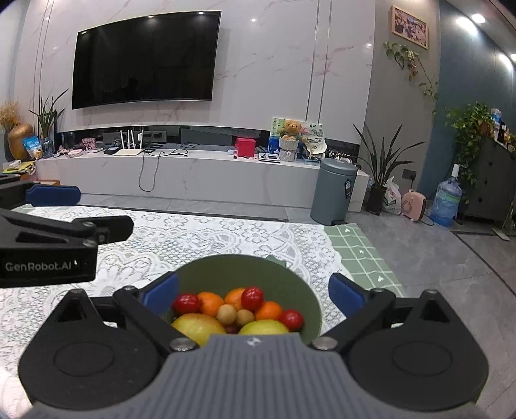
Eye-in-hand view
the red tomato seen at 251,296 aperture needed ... 2.9 cm.
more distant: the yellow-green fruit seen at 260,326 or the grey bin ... The grey bin.
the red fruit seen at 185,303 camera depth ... 28.5 cm.
